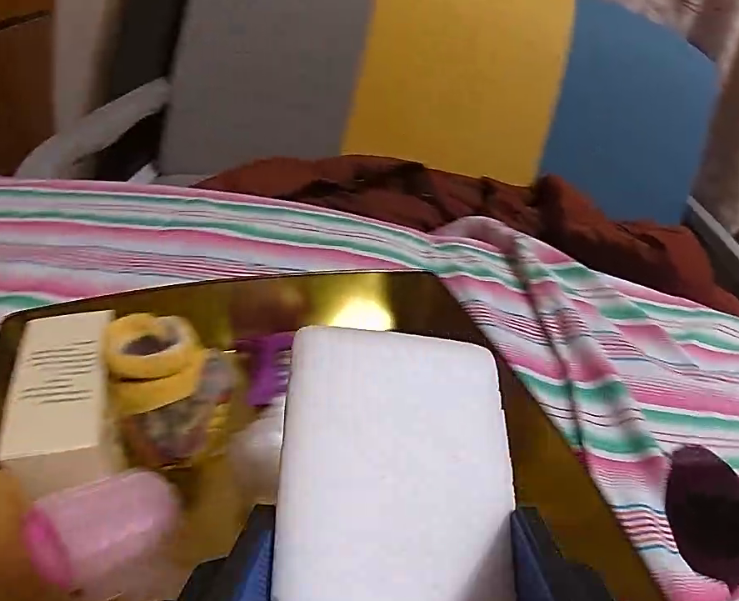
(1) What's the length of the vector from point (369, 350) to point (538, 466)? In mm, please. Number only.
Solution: 155
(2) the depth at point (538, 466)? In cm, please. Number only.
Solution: 24.0
